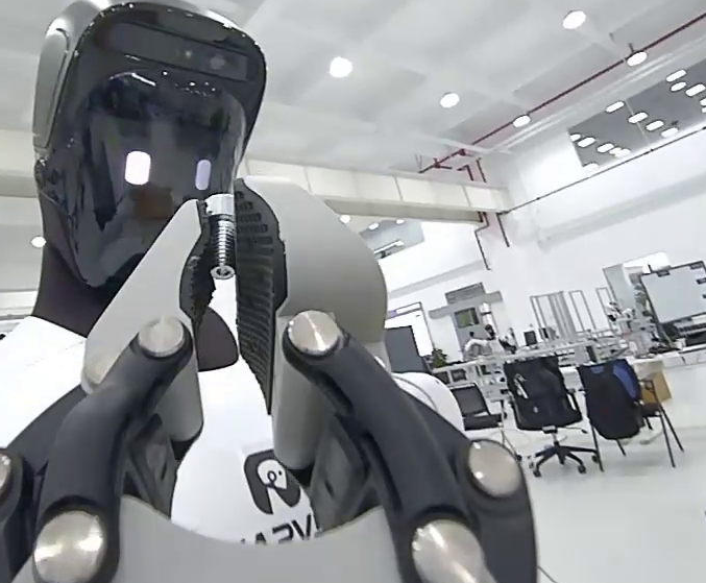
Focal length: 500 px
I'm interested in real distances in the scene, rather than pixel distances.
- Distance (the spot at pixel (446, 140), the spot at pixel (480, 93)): 0.97 m
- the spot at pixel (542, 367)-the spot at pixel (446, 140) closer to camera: the spot at pixel (542, 367)
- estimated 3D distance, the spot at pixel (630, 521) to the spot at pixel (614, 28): 4.44 m
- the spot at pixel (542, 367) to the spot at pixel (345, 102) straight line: 3.13 m
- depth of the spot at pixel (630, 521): 3.27 m
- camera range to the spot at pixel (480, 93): 5.55 m
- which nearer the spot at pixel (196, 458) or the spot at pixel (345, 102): the spot at pixel (196, 458)
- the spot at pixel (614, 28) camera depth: 5.07 m
